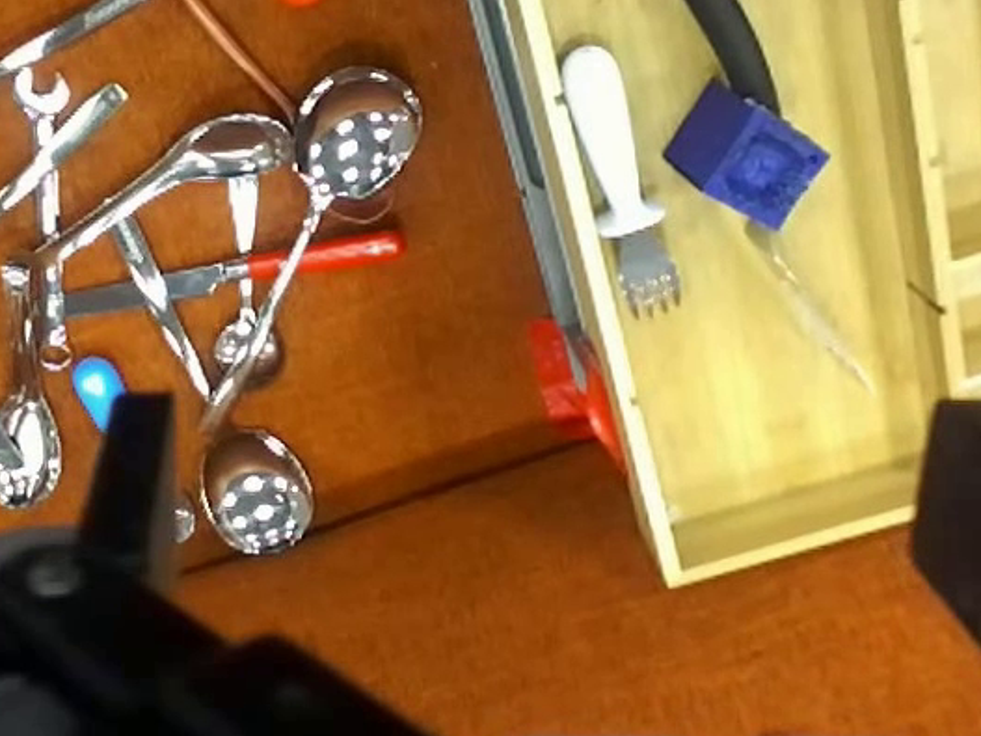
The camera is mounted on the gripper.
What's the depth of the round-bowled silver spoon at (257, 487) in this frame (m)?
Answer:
0.780
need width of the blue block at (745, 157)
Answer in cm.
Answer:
5.4
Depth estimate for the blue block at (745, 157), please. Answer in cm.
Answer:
53.1
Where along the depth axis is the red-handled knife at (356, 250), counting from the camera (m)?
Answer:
0.716
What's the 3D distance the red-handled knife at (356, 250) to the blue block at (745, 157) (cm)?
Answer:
23.6
